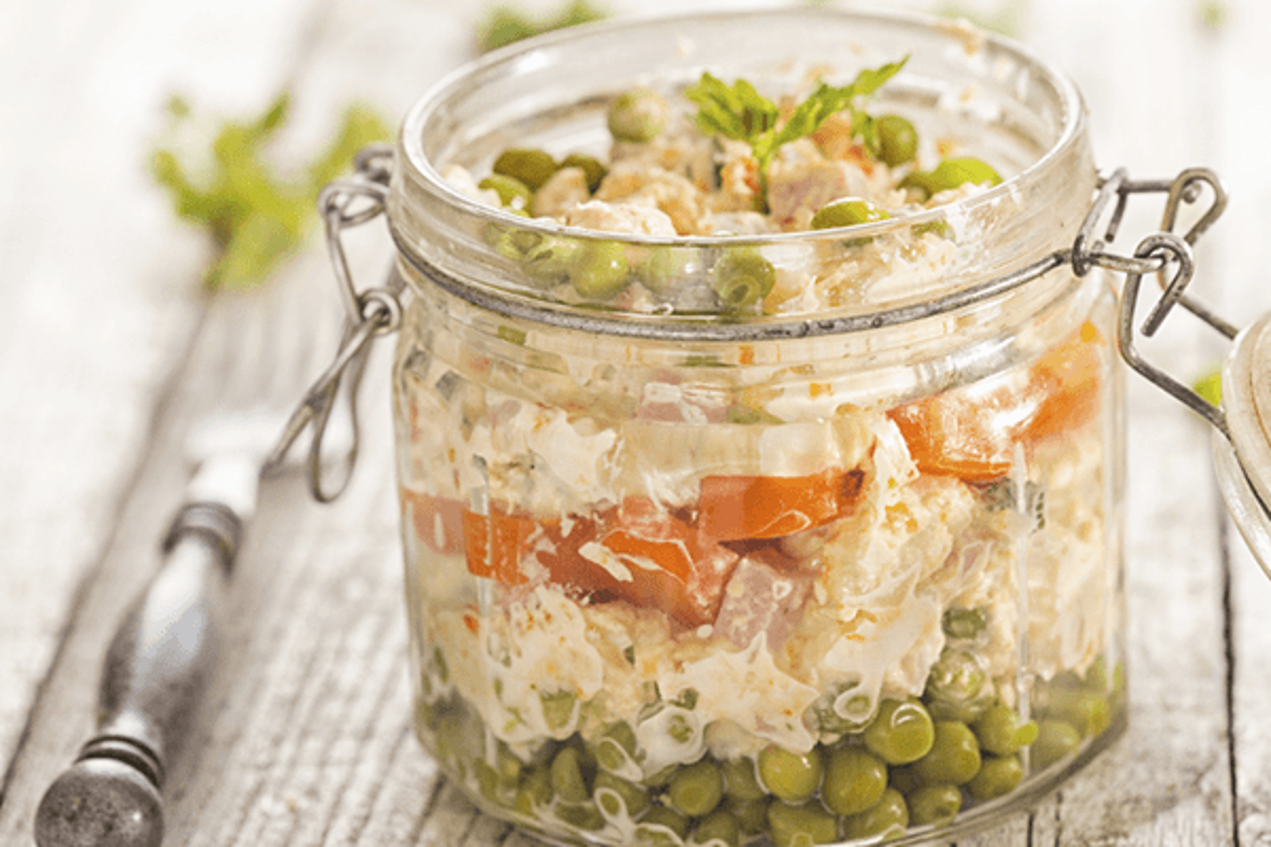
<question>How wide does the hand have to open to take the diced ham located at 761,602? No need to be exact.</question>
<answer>12 mm.</answer>
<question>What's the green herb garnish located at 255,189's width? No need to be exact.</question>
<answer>36 mm.</answer>
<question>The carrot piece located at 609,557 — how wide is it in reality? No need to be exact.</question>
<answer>12 mm.</answer>
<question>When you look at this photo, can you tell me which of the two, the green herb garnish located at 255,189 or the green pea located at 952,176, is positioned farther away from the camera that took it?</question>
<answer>The green herb garnish.</answer>
